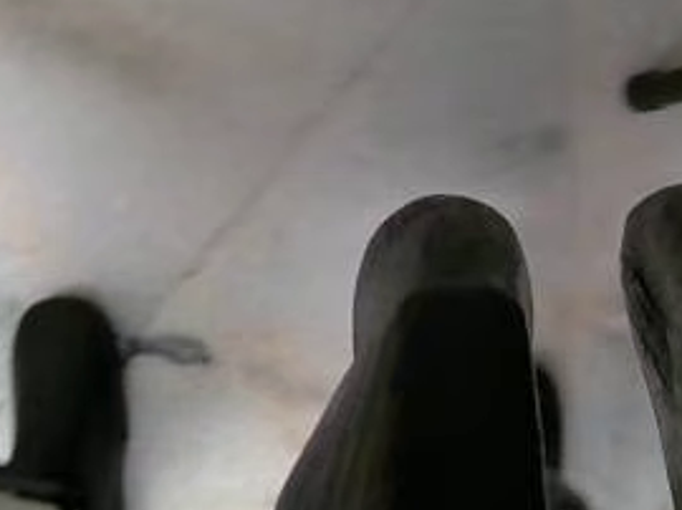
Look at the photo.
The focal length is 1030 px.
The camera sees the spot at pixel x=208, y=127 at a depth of 65 centimeters.
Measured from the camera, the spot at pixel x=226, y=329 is 66 centimeters away.
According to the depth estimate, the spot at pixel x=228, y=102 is 65 centimeters from the camera.
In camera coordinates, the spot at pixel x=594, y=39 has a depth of 61 centimeters.
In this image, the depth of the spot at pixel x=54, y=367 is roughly 65 centimeters.
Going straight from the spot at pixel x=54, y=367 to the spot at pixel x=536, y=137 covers 33 centimeters.
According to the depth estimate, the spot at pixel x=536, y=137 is 62 centimeters from the camera.
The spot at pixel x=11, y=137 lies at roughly 67 centimeters from the camera.
